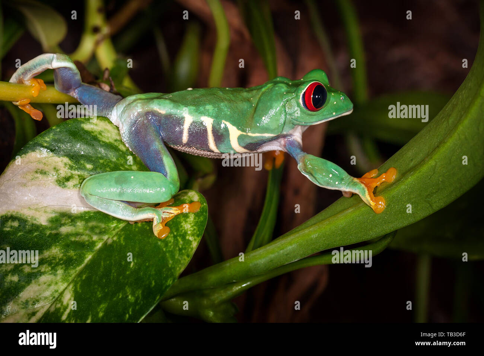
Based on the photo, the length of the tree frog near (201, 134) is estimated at 96 mm.
